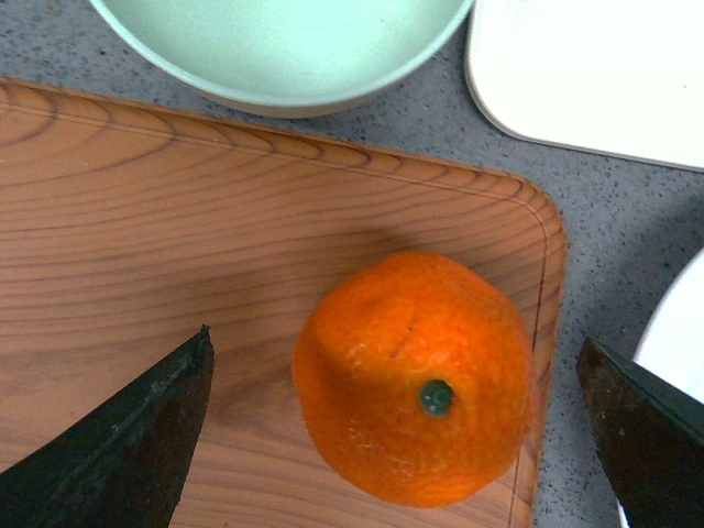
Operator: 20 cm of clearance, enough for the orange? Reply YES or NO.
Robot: YES
